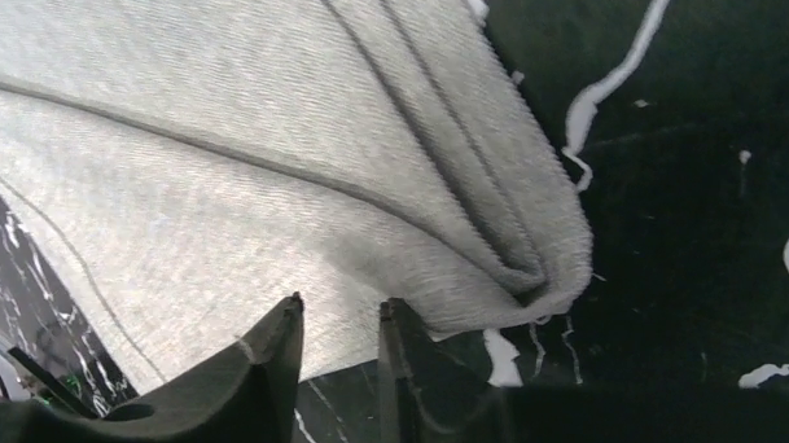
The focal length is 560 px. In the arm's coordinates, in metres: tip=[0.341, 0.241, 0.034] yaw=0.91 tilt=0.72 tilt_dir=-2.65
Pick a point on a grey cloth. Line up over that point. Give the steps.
Grey cloth: pixel (222, 95)
Going straight down, the gripper lands at: (376, 277)
Offset right in the image ≈ -0.056 m
Offset up in the image ≈ 0.041 m
Image right, in the arm's axes = (cos(yaw), sin(yaw)) = (cos(0.91), sin(0.91)) = (0.614, 0.790)
Image up, in the arm's axes = (-sin(yaw), cos(yaw)) = (-0.790, 0.614)
Move = offset right * image right + offset up * image up = -0.056 * (0.614, 0.790) + 0.041 * (-0.790, 0.614) = (-0.067, -0.019) m
Goal = tip + move = (0.341, 0.241) + (-0.067, -0.019) = (0.274, 0.222) m
Distance to move = sqrt((-0.067)^2 + (-0.019)^2) = 0.070 m
Lined up before moving (within 0.02 m)? 0.070 >= 0.02, so no
